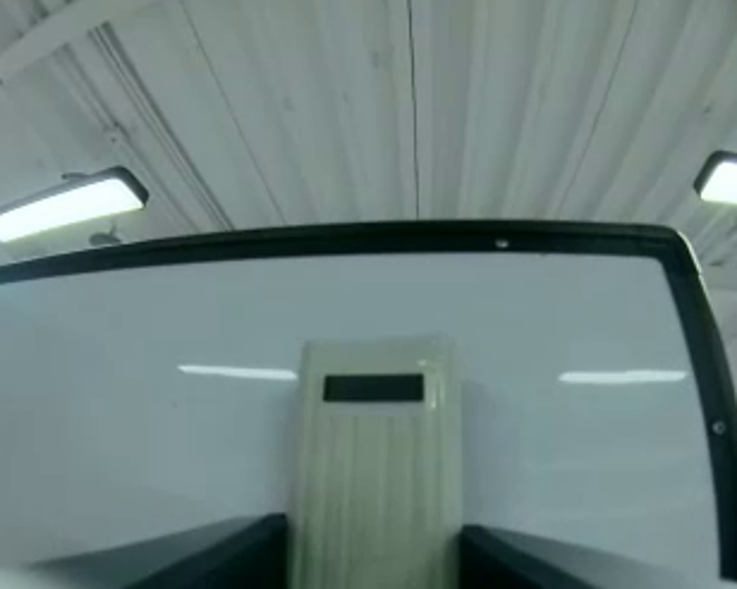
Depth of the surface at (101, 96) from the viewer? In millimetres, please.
1323
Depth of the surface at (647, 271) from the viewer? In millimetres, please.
159
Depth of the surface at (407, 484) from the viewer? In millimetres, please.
92
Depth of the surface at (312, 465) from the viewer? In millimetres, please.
98
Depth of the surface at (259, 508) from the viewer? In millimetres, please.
126
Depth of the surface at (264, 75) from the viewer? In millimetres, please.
1301
